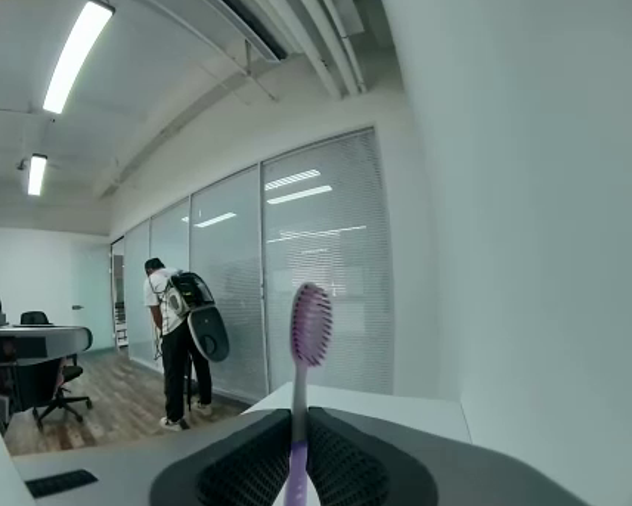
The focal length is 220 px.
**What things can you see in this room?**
I can see a hairbrush-like or toothbrush-like purple object, gripper jaws, a person with a backpack, office chairs, a desk, glass panels with blinds and ceiling lights.

**depth of the spot at pixel x=195, y=176
Give it in m.**
Approximately 2.54 m.

**Looking at this photo, what's the depth of the spot at pixel x=231, y=174 in m?**
Approximately 2.27 m.

**Check whether the distance from the camera to the backpack located at x=189, y=295 exceeds 0.7 m.**
Yep.

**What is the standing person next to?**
The person is standing next to a row of glass panels with blinds.

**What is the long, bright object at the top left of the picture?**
It is a ceiling light that is switched on.

**Is the spot at pixel x=365, y=198 nearer than 1 m to the camera or not?**
Nope.

